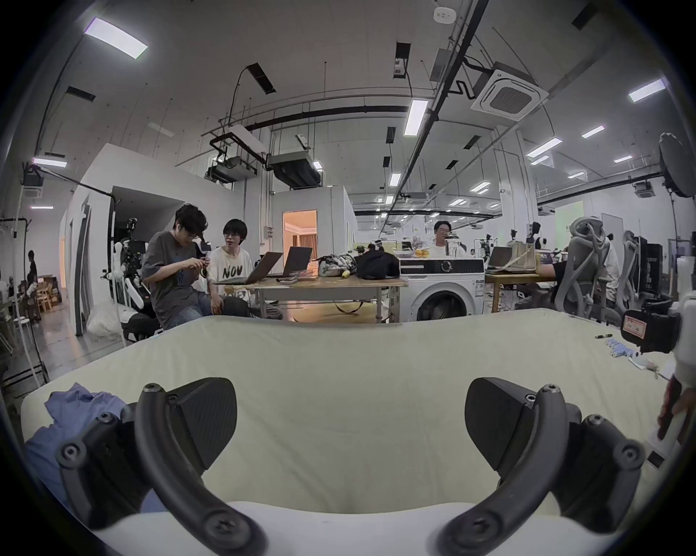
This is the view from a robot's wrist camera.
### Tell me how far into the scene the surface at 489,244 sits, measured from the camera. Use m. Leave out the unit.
5.400

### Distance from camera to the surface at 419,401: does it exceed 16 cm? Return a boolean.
True

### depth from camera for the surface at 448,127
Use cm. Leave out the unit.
491.7

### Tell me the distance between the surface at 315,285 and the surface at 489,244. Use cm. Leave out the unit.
641.4

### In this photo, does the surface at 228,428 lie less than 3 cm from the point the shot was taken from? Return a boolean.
False

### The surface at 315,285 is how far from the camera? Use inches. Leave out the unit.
39.4

